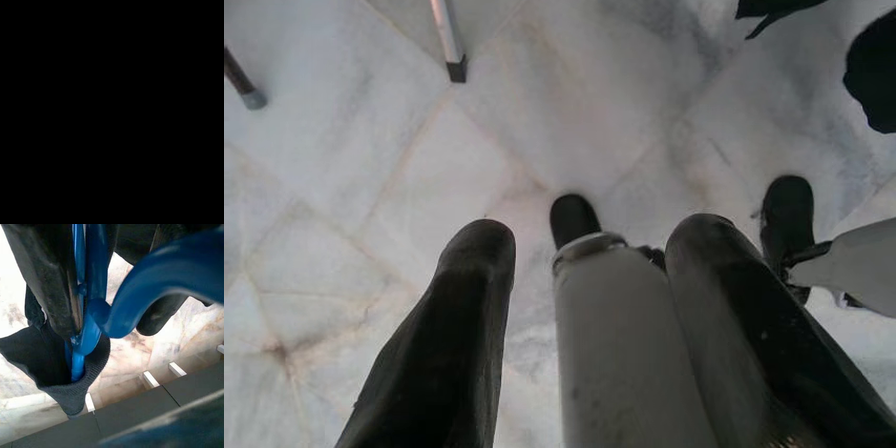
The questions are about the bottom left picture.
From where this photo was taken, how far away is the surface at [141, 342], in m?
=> 1.074
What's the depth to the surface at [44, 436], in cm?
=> 80.8
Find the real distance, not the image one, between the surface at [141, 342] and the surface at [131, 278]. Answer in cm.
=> 101.9
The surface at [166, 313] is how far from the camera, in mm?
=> 89
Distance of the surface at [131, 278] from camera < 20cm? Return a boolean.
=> true
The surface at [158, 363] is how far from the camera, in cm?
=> 120.7
